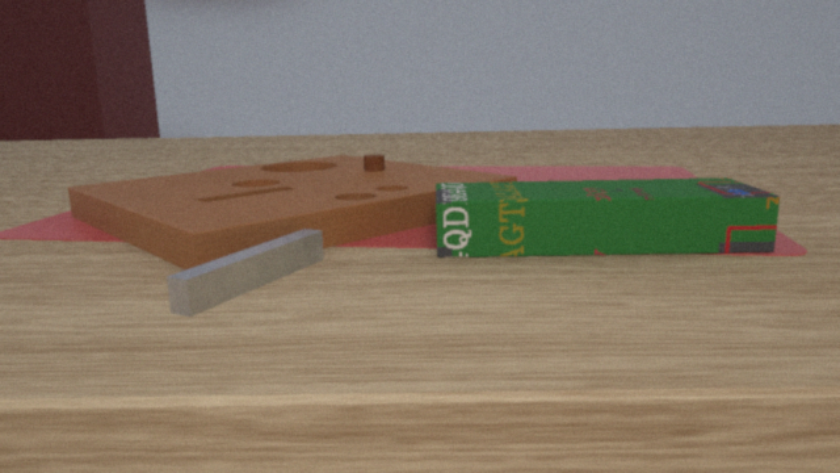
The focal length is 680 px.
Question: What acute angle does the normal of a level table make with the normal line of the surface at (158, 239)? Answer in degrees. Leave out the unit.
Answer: 90

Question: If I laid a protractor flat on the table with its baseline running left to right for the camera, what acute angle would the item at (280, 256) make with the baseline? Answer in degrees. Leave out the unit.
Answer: 63

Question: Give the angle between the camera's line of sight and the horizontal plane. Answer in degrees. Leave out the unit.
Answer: 14

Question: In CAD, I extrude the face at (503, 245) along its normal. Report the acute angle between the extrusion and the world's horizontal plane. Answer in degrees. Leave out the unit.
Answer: 0

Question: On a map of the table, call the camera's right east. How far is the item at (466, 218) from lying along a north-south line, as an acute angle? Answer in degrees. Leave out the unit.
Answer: 89

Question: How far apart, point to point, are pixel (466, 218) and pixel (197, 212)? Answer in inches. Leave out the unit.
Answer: 5.1

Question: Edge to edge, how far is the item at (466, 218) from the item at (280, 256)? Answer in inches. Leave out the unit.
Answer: 2.0

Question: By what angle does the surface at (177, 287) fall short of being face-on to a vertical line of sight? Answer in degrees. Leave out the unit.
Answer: 90

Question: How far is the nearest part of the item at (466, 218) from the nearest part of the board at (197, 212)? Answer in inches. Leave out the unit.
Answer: 0.6

